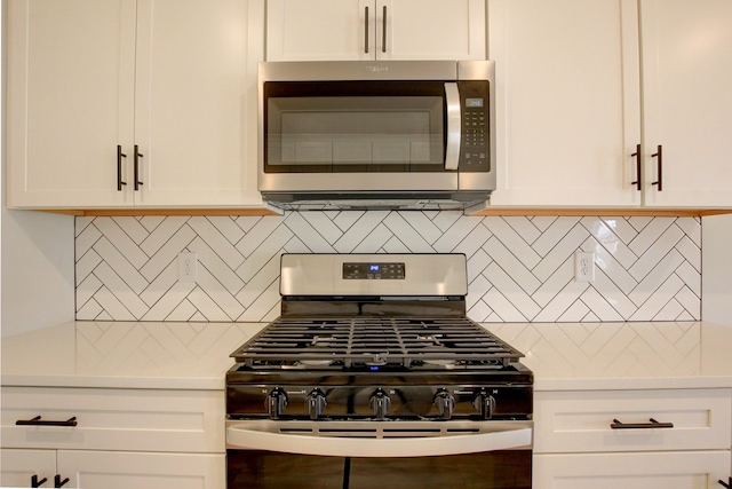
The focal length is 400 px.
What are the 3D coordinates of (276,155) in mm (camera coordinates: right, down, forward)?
(-286, -285, 1275)

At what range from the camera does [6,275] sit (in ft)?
4.46

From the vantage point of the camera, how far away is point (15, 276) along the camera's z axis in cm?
139

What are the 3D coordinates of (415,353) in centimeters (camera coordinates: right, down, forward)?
(13, 29, 105)

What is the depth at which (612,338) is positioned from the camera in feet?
4.56

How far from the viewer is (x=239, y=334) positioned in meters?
1.44

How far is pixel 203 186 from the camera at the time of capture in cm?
133

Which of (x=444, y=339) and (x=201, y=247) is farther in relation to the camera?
(x=201, y=247)

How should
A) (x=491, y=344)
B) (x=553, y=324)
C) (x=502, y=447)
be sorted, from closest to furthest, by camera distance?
1. (x=502, y=447)
2. (x=491, y=344)
3. (x=553, y=324)

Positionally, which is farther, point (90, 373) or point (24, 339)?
point (24, 339)

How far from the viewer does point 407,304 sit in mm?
1577

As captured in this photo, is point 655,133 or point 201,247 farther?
point 201,247

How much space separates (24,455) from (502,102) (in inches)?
66.7

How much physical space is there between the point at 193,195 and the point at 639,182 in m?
1.47

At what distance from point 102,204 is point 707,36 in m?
2.08

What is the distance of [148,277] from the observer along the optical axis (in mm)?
1654

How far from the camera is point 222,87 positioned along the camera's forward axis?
4.33 feet

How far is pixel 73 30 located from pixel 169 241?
79 cm

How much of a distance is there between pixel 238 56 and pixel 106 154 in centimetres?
55

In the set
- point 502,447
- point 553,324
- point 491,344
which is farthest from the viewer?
point 553,324

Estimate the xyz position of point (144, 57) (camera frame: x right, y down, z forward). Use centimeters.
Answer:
(-73, -62, 133)

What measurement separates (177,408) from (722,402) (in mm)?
1398

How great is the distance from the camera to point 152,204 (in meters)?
1.34
